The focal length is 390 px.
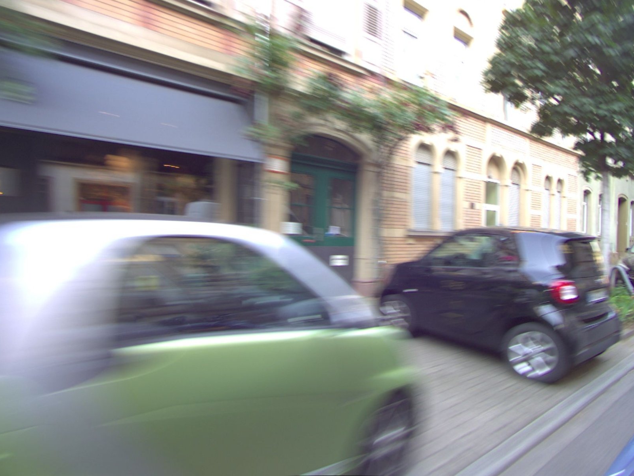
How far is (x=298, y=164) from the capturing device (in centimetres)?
745

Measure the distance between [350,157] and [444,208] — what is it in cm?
331

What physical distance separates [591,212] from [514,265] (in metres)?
16.5

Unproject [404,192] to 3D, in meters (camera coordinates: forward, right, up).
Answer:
(9.17, 2.08, 1.03)

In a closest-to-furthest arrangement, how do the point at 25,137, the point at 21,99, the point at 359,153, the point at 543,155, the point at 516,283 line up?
1. the point at 516,283
2. the point at 21,99
3. the point at 25,137
4. the point at 359,153
5. the point at 543,155

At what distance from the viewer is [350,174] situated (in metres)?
8.26

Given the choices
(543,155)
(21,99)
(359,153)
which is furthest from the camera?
(543,155)

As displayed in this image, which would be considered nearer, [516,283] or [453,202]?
[516,283]

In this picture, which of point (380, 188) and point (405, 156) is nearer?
point (380, 188)

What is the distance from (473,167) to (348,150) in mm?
4295

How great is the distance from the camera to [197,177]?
6.41 m

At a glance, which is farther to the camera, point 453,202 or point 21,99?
point 453,202

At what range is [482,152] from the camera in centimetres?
1119

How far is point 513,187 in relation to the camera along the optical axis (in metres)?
12.8

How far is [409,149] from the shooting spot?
30.2 ft

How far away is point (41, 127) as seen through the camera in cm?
418

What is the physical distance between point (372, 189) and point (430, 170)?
2457 millimetres

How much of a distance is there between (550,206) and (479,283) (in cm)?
1242

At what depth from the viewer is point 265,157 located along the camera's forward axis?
6651 mm

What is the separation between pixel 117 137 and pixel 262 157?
1893 millimetres

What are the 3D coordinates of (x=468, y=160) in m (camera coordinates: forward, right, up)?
(10.74, 4.24, 2.07)

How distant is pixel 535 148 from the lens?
43.4 ft

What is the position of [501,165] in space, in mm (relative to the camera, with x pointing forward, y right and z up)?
(12190, 5863, 2222)
